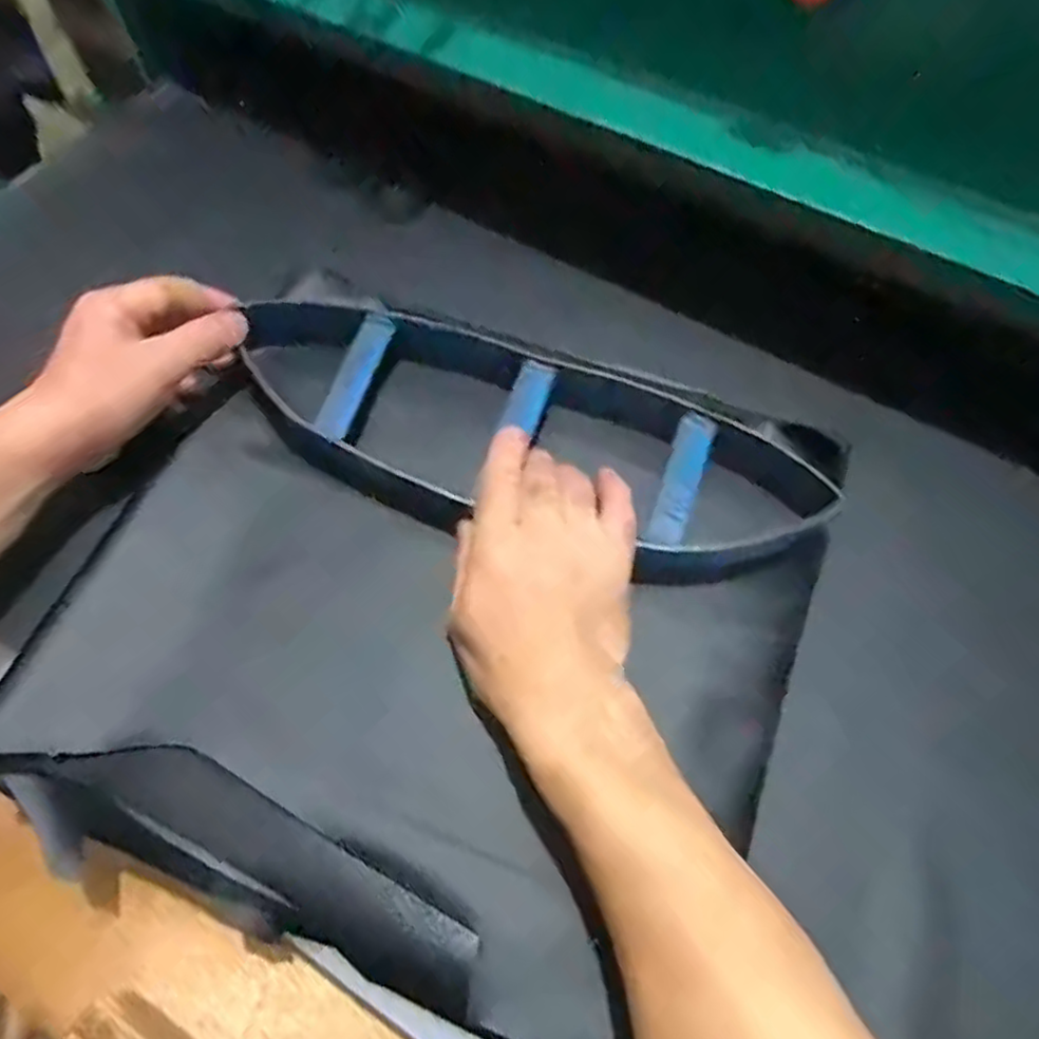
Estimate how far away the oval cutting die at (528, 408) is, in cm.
41.6
